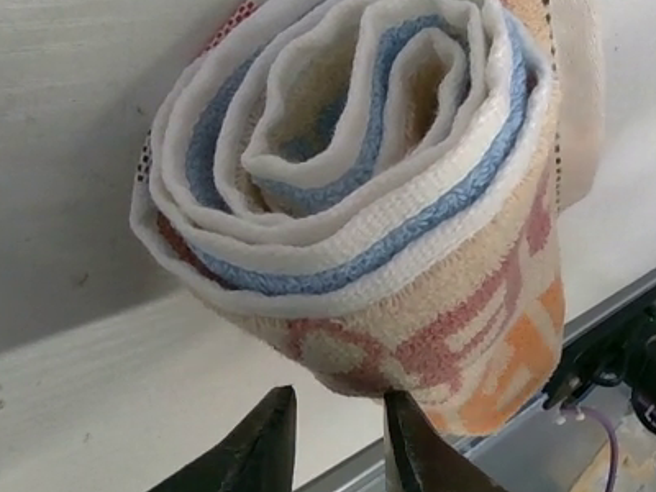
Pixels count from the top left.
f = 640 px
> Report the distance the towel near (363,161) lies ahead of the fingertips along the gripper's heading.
0.006 metres.
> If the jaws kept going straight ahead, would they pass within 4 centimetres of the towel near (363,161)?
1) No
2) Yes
1) No
